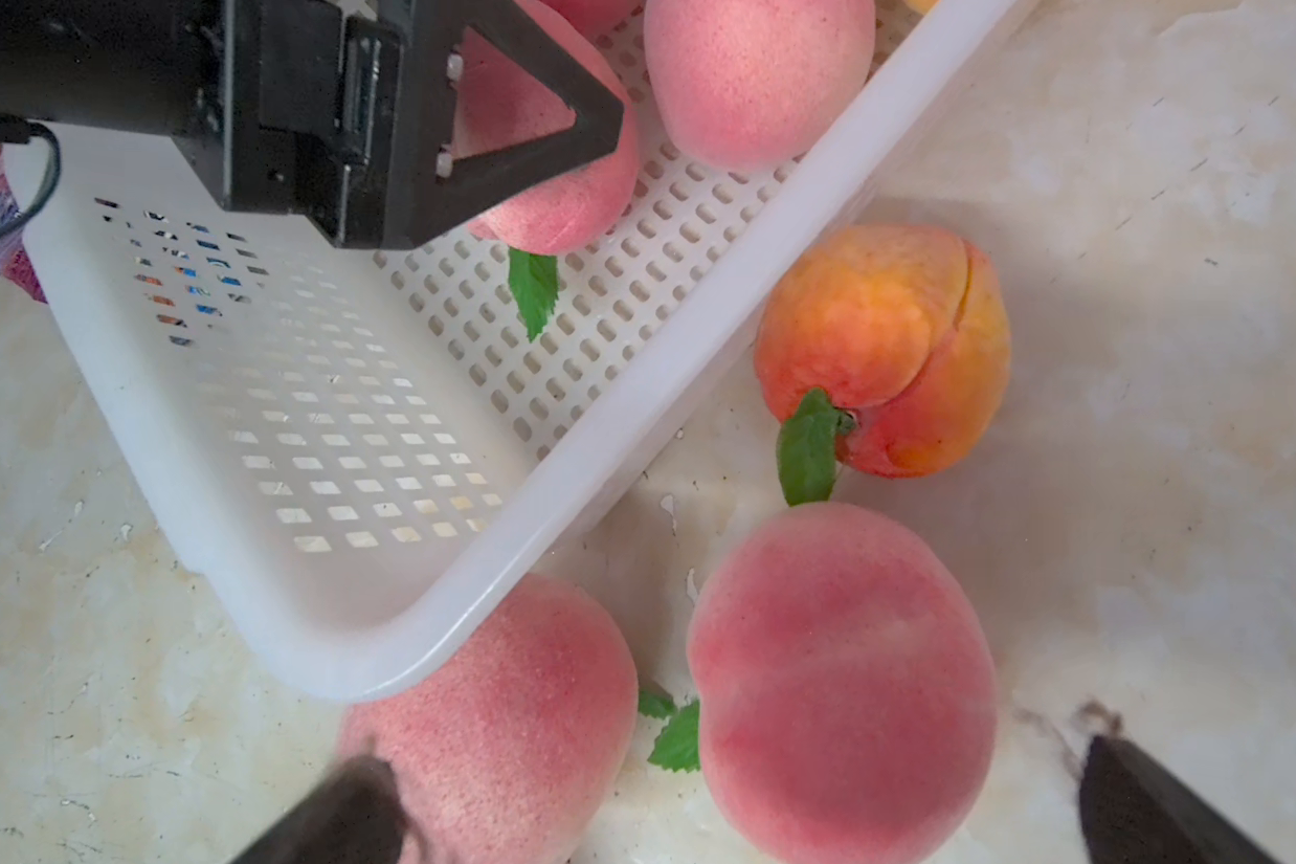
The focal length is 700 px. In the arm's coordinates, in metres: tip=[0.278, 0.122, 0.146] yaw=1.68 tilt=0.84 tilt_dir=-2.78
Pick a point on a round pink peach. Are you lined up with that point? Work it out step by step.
Round pink peach: pixel (845, 696)
Going straight down, the gripper lands at: (824, 743)
Gap right in the image: about 0.005 m
Gap up in the image: about 0.010 m
Image right, in the arm's axes = (cos(yaw), sin(yaw)) = (cos(1.68), sin(1.68)) = (-0.109, 0.994)
Image up, in the arm's axes = (-sin(yaw), cos(yaw)) = (-0.994, -0.109)
Move = gap right * image right + gap up * image up = 0.005 * (-0.109, 0.994) + 0.010 * (-0.994, -0.109) = (-0.010, 0.004) m
Goal = tip + move = (0.278, 0.122) + (-0.010, 0.004) = (0.268, 0.126) m
Distance to move = sqrt((-0.010)^2 + 0.004^2) = 0.011 m
Lined up (within 0.02 m)? 0.011 < 0.02, so yes
